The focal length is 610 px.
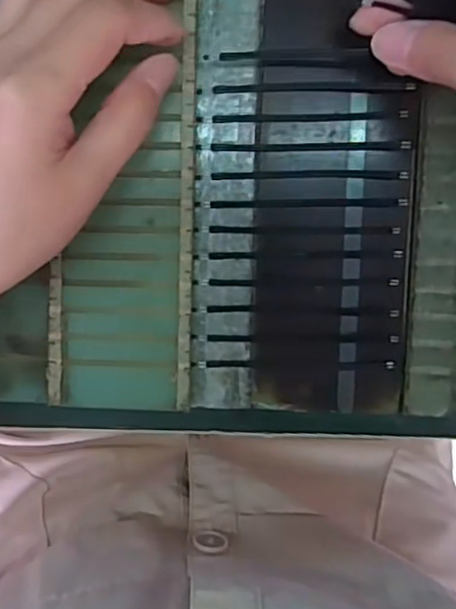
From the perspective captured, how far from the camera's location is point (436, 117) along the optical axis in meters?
0.27

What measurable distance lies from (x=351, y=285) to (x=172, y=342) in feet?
0.27

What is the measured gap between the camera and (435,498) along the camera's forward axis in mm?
455

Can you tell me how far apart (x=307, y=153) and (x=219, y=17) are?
0.07 meters

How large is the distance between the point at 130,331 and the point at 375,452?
248mm

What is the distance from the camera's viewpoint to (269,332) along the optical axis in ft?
0.92

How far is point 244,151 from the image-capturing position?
26.3 centimetres

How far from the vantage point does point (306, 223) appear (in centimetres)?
27.1

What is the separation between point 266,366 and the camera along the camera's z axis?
28.3cm

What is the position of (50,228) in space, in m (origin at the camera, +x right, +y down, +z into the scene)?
(-0.064, -0.028, 0.207)

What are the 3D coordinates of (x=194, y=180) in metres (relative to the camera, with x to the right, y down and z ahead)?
(-0.016, -0.055, 0.260)

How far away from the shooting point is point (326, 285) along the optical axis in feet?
0.91

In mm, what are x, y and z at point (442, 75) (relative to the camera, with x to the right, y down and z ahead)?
(73, -81, 220)

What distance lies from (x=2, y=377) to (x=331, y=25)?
212mm

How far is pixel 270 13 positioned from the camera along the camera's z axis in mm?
252

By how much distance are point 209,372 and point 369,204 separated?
0.10m

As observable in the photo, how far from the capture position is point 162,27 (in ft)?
0.71
